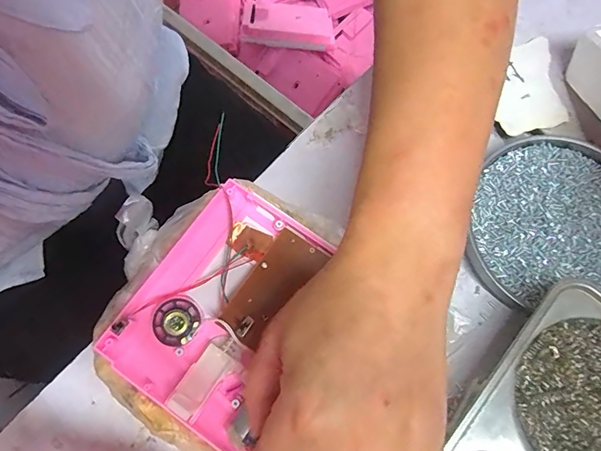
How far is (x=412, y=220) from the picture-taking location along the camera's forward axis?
189 millimetres

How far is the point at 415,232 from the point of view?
18.9 centimetres

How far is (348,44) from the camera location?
2.613 feet

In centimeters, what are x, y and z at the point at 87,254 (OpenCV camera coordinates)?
(-20.0, 2.7, 39.9)

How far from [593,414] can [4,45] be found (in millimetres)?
356

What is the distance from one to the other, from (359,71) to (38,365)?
0.65m

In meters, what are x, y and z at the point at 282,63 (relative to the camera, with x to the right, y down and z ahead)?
(-0.032, -0.285, 0.743)

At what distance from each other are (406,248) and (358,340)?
1.82 inches

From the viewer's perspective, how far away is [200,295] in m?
0.27

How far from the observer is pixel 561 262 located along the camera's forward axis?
0.30m

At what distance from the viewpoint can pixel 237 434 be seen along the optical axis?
229mm

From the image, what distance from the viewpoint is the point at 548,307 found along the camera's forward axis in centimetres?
26.2

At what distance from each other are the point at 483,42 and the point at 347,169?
144mm

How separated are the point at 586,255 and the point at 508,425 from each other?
140 mm

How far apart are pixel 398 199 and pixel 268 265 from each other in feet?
0.35

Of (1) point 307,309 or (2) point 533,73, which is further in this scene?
(2) point 533,73

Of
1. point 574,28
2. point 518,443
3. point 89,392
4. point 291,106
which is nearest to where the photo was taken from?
point 518,443

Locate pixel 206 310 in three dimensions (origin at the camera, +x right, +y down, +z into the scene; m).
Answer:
(-0.060, 0.054, 0.272)

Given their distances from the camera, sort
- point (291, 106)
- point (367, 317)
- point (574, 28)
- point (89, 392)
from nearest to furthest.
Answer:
1. point (367, 317)
2. point (89, 392)
3. point (574, 28)
4. point (291, 106)

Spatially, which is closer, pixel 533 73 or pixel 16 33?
pixel 16 33

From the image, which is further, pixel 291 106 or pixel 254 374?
pixel 291 106

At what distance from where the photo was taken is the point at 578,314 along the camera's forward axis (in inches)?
10.24

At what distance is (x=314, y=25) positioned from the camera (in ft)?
2.47
